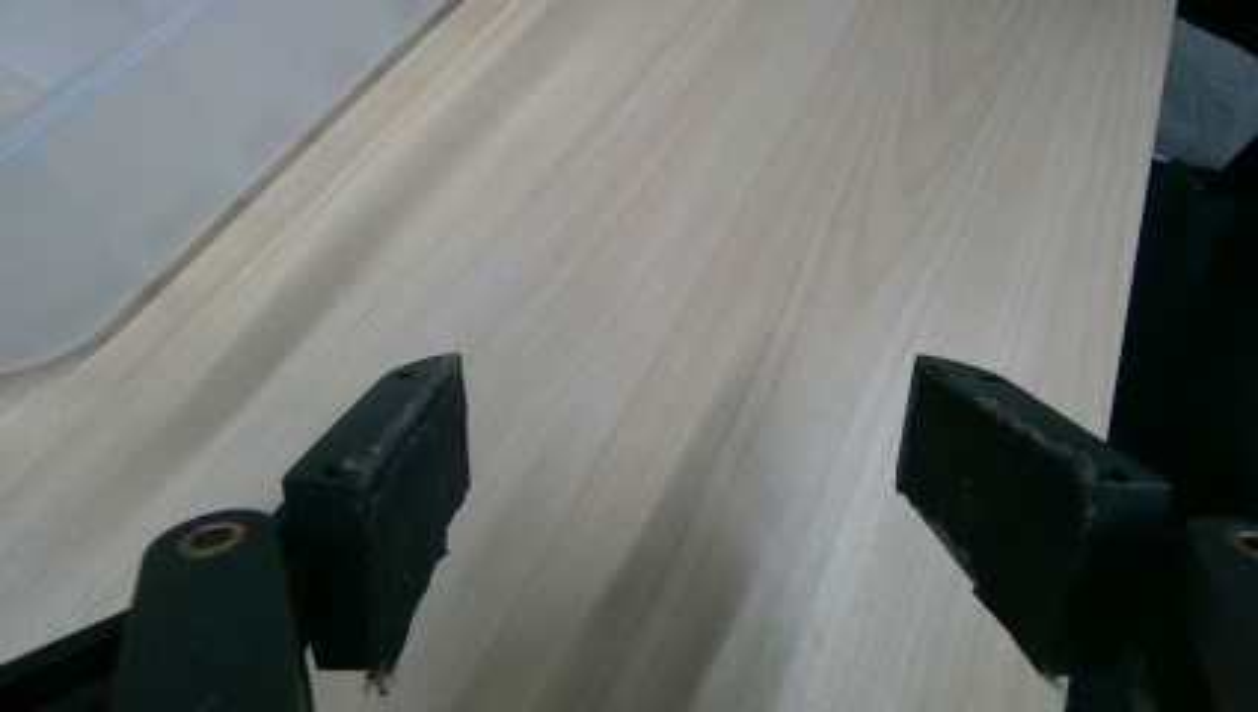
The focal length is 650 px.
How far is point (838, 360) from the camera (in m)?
0.156
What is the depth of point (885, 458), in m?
0.148
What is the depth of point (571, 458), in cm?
13.5
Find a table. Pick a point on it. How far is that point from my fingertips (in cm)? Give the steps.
Where the fingertips would meet: at (684, 398), depth ≈ 11.4 cm
Table: at (713, 223), depth ≈ 16.5 cm
Ahead = object depth - fingertip depth = 16.5 - 11.4 = 5.1 cm
Right of the fingertips ≈ 1.2 cm
Down from the fingertips ≈ -4.1 cm
Distance = sqrt(ahead^2 + right^2 + down^2) = sqrt(5.1^2 + 1.2^2 + (-4.1)^2) = 6.7 cm
